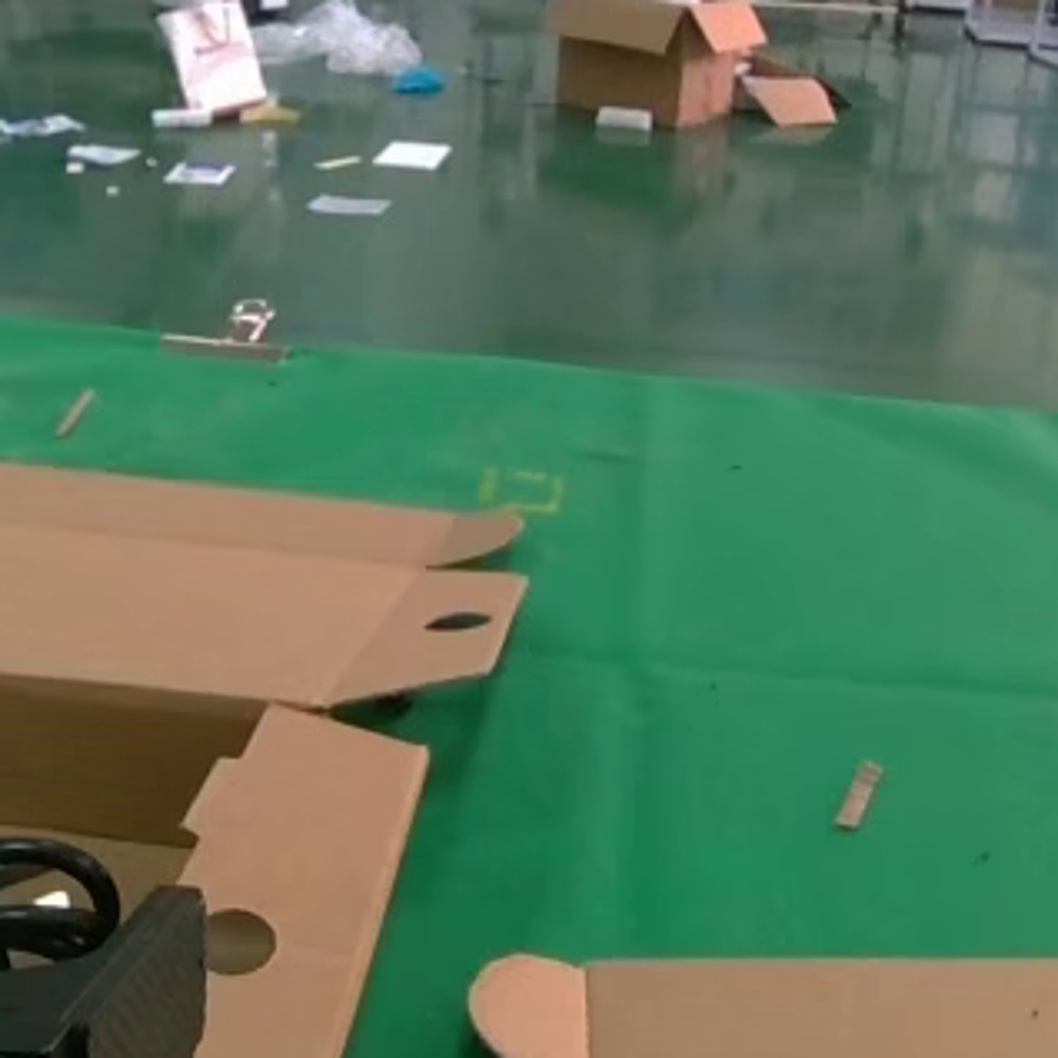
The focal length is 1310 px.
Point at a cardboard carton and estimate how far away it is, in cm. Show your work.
Position in the image: (657, 58)
Edge pixels: (559, 51), (735, 66)
Size in the image = sqrt((735 - 559)^2 + (66 - 51)^2) = 177 px
Physical size ≈ 57.9 cm
Depth = focal length * physical size / size in the image = 1310 * 57.9 / 177 = 428.5 cm
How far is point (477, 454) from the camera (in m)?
0.661
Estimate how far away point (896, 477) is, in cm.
66.3
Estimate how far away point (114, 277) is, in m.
2.894
